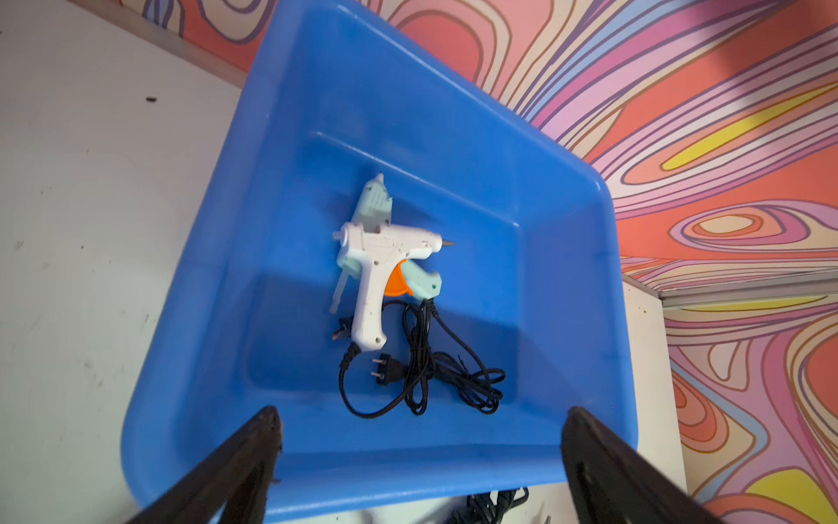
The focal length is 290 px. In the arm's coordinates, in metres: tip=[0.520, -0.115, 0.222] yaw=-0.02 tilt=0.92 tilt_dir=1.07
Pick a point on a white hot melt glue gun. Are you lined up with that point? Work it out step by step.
White hot melt glue gun: pixel (386, 258)
Spot straight below the gripper: (301, 383)
Offset right in the image ≈ 0.054 m
Offset up in the image ≈ 0.103 m
Image right, in the arm's axes = (cos(yaw), sin(yaw)) = (cos(-0.02), sin(-0.02)) = (1.000, -0.020)
Image up, in the arm's axes = (-sin(yaw), cos(yaw)) = (0.020, 1.000)
Move = offset right × image right + offset up × image up = 0.054 × (1.000, -0.020) + 0.103 × (0.020, 1.000) = (0.056, 0.102) m
Goal = tip + move = (0.520, -0.115) + (0.056, 0.102) = (0.576, -0.013) m
Distance to move = √(0.056² + 0.102²) = 0.116 m
Lined up (within 0.02 m)? 0.116 ≥ 0.02, so no
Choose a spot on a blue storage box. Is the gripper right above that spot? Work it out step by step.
Blue storage box: pixel (408, 480)
Spot straight below the gripper: (301, 383)
Offset right in the image ≈ 0.042 m
Offset up in the image ≈ -0.044 m
Image right, in the arm's axes = (cos(yaw), sin(yaw)) = (cos(-0.02), sin(-0.02)) = (1.000, -0.020)
Image up, in the arm's axes = (-sin(yaw), cos(yaw)) = (0.020, 1.000)
Move = offset right × image right + offset up × image up = 0.042 × (1.000, -0.020) + (-0.044) × (0.020, 1.000) = (0.041, -0.045) m
Goal = tip + move = (0.520, -0.115) + (0.041, -0.045) = (0.561, -0.160) m
Distance to move = √(0.041² + (-0.045)²) = 0.061 m
Lined up (within 0.02 m)? 0.061 ≥ 0.02, so no
